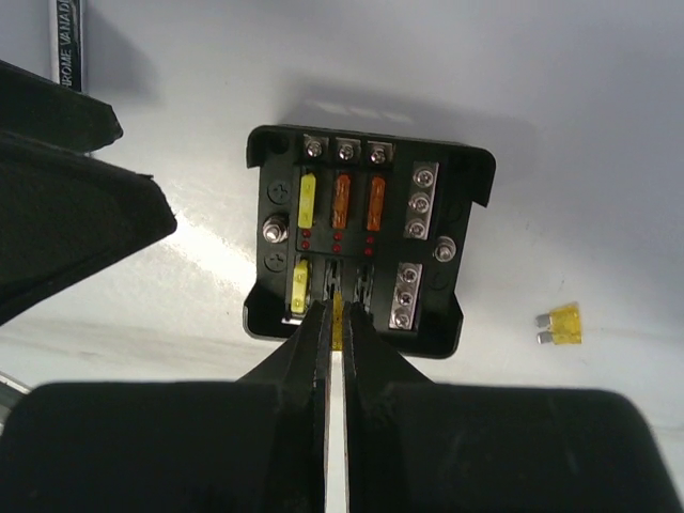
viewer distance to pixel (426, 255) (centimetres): 16.6
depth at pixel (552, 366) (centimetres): 20.8
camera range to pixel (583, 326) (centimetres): 20.0
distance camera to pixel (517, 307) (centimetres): 19.8
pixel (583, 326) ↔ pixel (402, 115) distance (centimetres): 13.1
